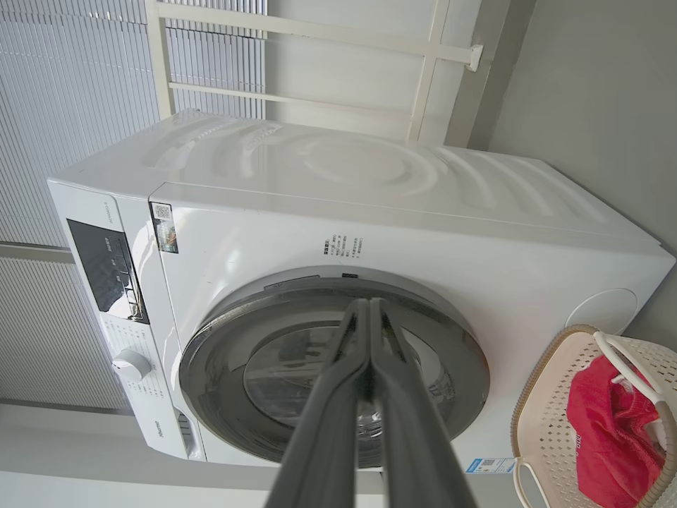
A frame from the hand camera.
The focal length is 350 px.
Input: Let me know the depth of the point at (x=42, y=276). Measure in centimetres.
Output: Roughly 161cm.
Input: What margin of depth does the point at (x=280, y=434) have over the point at (x=256, y=289)? Measure in centimetres.
Output: The point at (x=280, y=434) sits 17cm further back.
Input: Looking at this photo, would you say the point at (x=282, y=46) is nearer to the camera than the point at (x=259, y=225)? Reply YES or NO.
Output: NO
Input: Does the camera see the point at (x=552, y=335) from a shorter distance than the point at (x=508, y=61)? Reply YES or NO.
Output: YES
